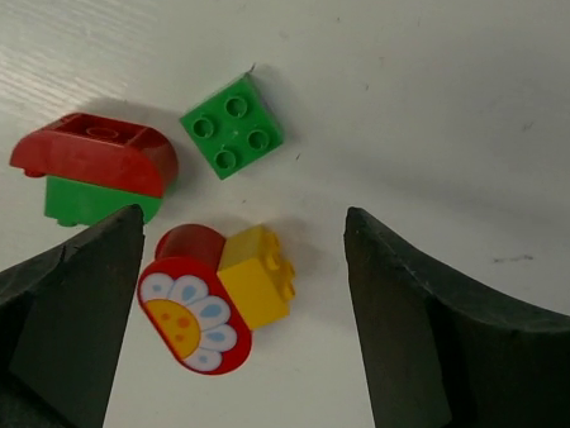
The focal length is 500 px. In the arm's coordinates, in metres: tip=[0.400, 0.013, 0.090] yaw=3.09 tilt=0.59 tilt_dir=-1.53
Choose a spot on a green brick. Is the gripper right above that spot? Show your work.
Green brick: pixel (233, 129)
Spot straight below the gripper: (256, 158)
Error right in the picture ≈ -0.010 m
Error up in the picture ≈ 0.013 m
Picture right, in the arm's axes = (cos(yaw), sin(yaw)) = (cos(3.09), sin(3.09)) = (-0.999, 0.052)
Picture up, in the arm's axes = (-sin(yaw), cos(yaw)) = (-0.052, -0.999)
Move = error right × picture right + error up × picture up = -0.010 × (-0.999, 0.052) + 0.013 × (-0.052, -0.999) = (0.009, -0.014) m
Target = tip + move = (0.400, 0.013) + (0.009, -0.014) = (0.409, -0.001) m
Distance to move = √(0.009² + (-0.014)²) = 0.017 m
Lined up (within 0.02 m)? 0.017 < 0.02, so yes
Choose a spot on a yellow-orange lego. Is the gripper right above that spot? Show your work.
Yellow-orange lego: pixel (256, 275)
Spot straight below the gripper: (256, 158)
Error right in the picture ≈ 0.000 m
Error up in the picture ≈ -0.047 m
Picture right, in the arm's axes = (cos(yaw), sin(yaw)) = (cos(3.09), sin(3.09)) = (-0.999, 0.052)
Picture up, in the arm's axes = (-sin(yaw), cos(yaw)) = (-0.052, -0.999)
Move = error right × picture right + error up × picture up = 0.000 × (-0.999, 0.052) + (-0.047) × (-0.052, -0.999) = (0.002, 0.047) m
Target = tip + move = (0.400, 0.013) + (0.002, 0.047) = (0.402, 0.060) m
Distance to move = √(0.002² + 0.047²) = 0.047 m
Lined up (within 0.02 m)? 0.047 ≥ 0.02, so no
